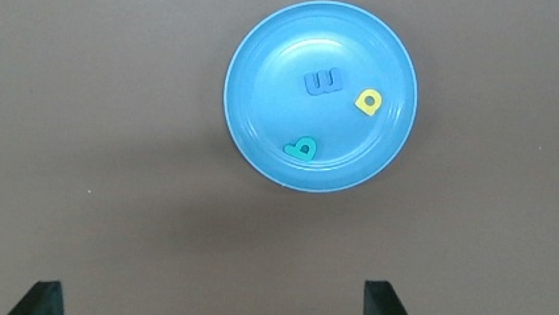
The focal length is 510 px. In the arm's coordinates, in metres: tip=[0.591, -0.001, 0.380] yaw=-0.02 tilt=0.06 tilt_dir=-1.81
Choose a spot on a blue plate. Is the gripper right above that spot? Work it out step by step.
Blue plate: pixel (320, 96)
Spot straight below the gripper: (242, 107)
Gap right in the picture: about 0.082 m
Gap up in the picture: about 0.009 m
Picture right, in the arm's axes = (cos(yaw), sin(yaw)) = (cos(-0.02), sin(-0.02)) = (1.000, -0.020)
Picture up, in the arm's axes = (-sin(yaw), cos(yaw)) = (0.020, 1.000)
Move = gap right * picture right + gap up * picture up = 0.082 * (1.000, -0.020) + 0.009 * (0.020, 1.000) = (0.082, 0.007) m
Target = tip + move = (0.591, -0.001) + (0.082, 0.007) = (0.673, 0.006) m
Distance to move = sqrt(0.082^2 + 0.007^2) = 0.082 m
Lined up (within 0.02 m)? 0.082 >= 0.02, so no
